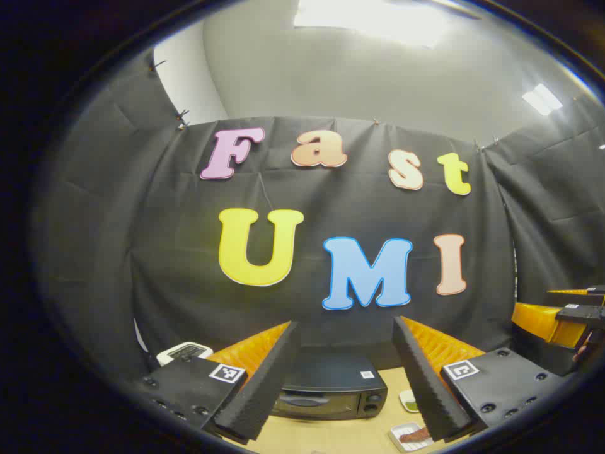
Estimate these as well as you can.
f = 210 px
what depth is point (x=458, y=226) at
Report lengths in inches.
29.5 inches.
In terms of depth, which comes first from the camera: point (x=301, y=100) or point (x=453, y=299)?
Point (x=453, y=299).
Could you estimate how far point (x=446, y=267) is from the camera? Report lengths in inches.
27.5 inches.
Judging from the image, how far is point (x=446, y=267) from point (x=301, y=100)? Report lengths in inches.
90.0 inches.
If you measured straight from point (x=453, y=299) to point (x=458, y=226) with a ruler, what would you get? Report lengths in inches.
15.7 inches.
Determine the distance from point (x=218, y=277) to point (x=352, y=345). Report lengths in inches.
24.0 inches.
